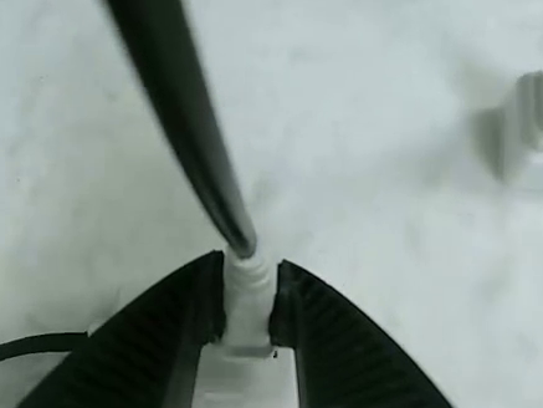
For this image, determine the depth of pixel (30, 375).
A) 8.2 cm
B) 15.9 cm
B
Can you estimate how far pixel (52, 51) is from the white two-prong plug near (245, 312)?
A) 13.3 cm
B) 30.8 cm
C) 20.3 cm
D) 8.8 cm
A
Pixel (52, 51) or the white two-prong plug near (245, 312), farther from camera?
A) the white two-prong plug near (245, 312)
B) pixel (52, 51)
B
Distance of pixel (536, 66) relative to pixel (399, 302)?
A) 36.9 cm
B) 9.2 cm
C) 73.6 cm
D) 18.5 cm
B
